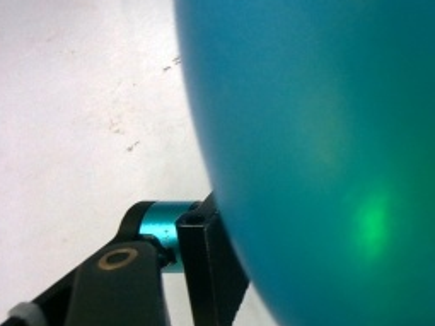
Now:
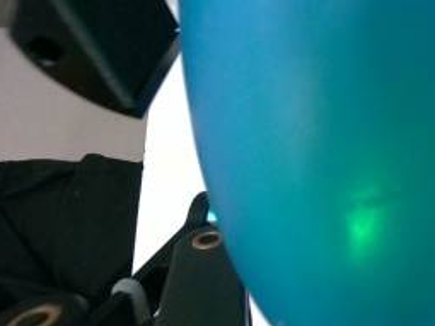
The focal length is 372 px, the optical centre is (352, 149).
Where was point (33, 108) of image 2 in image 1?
out of view
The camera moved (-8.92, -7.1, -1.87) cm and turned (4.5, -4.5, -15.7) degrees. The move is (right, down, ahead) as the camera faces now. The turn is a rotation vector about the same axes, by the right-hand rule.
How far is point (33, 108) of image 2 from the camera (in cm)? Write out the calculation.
Same point in image 1: out of view, so can't triangulate
Depth by eye ≈ 93.9 cm
